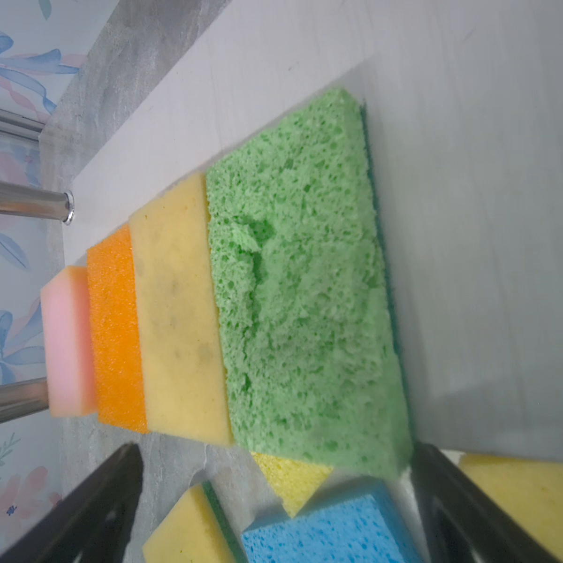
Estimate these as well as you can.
> Give the vertical distance between the gripper's pointing direction and the bright yellow sponge at x=295, y=479 in the hand-mounted camera view. A rough figure will do. Say it as you would aloud.
Down: eleven centimetres
> Estimate how far the pink sponge at x=67, y=348 sits to the left or right of the gripper tips. A rough figure will do. Say it as you would aloud.
Left: sixteen centimetres
> Tell me which way, left or right, the TCP should go for the green sponge at x=317, y=403.
Right
> The bright yellow sponge at x=295, y=479: still ahead of the fingertips after they advance 3 centimetres in the direction they face? Return a boolean.
True
> What is the remaining forward travel for the fingers to reach the pink sponge at x=67, y=348? A rough figure will do. Say it as you would aloud.
Thirteen centimetres
